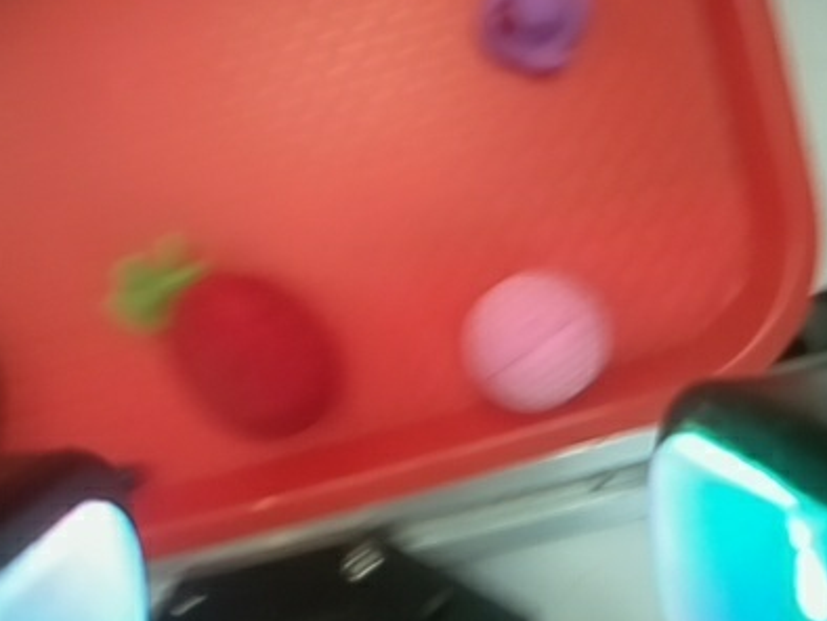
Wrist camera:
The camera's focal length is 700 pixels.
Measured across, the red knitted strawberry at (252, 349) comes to 38 millimetres.
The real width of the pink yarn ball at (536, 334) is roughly 43 millimetres.
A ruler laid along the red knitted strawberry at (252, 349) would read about 71 millimetres.
